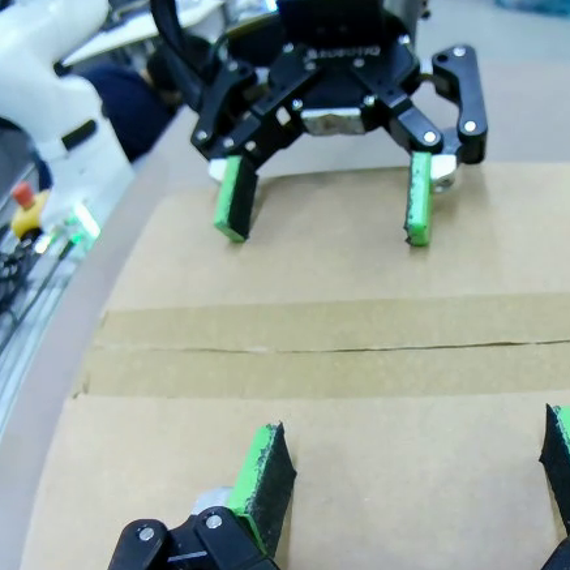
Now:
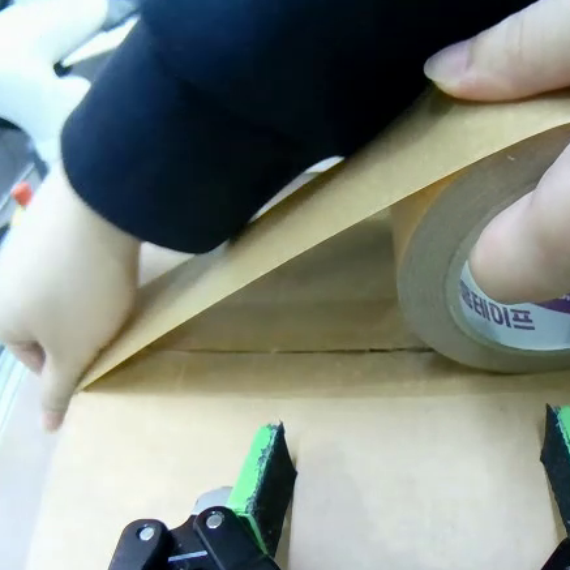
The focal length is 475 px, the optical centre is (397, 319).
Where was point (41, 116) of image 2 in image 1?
[41, 116]
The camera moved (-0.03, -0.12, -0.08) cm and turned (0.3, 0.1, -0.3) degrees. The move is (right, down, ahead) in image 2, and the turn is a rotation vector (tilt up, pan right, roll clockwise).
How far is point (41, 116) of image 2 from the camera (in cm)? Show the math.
In image 1: (41, 116)
Lens distortion: too large to triangulate
Estimated depth: about 42.4 cm
